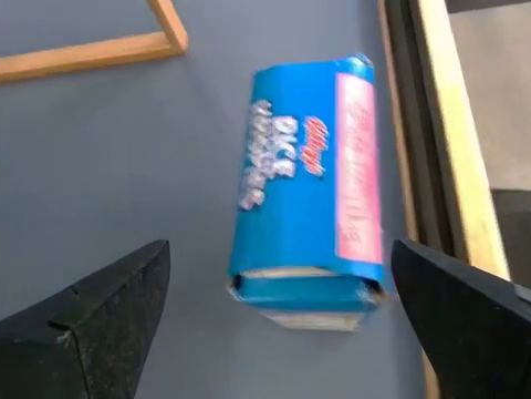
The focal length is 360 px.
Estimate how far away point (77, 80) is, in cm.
31.8
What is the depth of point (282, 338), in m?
0.20
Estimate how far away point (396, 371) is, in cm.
18.5
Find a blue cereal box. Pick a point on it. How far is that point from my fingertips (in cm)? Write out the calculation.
Where the fingertips would meet: at (290, 258), depth ≈ 10.9 cm
Blue cereal box: at (305, 272), depth ≈ 8.7 cm
Forward = object depth - fingertip depth = 8.7 - 10.9 = -2.2 cm
Right of the fingertips ≈ 0.2 cm
Down from the fingertips ≈ -0.1 cm
Total distance = √(forward² + right² + down²) = √((-2.2)² + 0.2² + (-0.1)²) = 2.2 cm
